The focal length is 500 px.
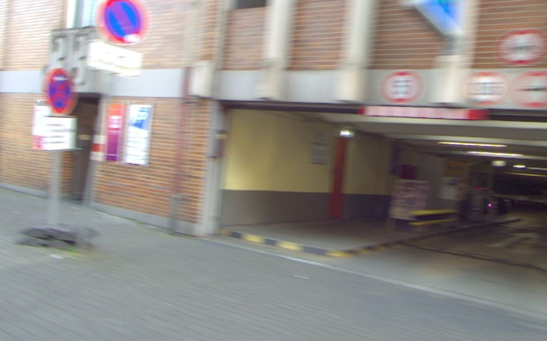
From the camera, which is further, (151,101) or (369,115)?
(151,101)

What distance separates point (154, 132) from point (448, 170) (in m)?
11.5

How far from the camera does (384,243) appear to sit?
8.78 m

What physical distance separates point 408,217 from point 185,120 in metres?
5.32

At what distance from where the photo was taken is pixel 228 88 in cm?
791

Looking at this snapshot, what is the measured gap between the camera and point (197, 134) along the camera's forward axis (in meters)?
8.13

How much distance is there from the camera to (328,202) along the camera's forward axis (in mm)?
11825

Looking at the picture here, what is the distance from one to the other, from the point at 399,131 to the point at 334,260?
4133 mm

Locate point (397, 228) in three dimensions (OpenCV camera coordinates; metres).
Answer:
(2.96, 1.34, 11.59)

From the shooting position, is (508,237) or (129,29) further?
(508,237)

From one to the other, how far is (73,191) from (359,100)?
272 inches

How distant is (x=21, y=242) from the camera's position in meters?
6.64

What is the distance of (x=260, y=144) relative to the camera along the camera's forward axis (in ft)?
31.2

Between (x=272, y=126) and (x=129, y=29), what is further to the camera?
(x=272, y=126)

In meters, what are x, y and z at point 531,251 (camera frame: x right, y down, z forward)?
(5.63, 1.70, 10.43)

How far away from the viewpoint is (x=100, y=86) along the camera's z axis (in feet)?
30.8

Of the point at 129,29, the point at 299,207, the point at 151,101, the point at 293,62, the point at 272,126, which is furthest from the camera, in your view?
the point at 299,207

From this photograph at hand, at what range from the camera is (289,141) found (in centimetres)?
1027

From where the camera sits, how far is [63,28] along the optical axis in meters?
10.5

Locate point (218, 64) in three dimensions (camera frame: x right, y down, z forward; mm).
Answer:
(-866, -1621, 8072)

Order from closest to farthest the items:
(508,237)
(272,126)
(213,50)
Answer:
1. (213,50)
2. (272,126)
3. (508,237)

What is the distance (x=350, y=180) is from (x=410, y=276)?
620 cm

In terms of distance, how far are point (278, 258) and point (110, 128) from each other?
13.9 ft
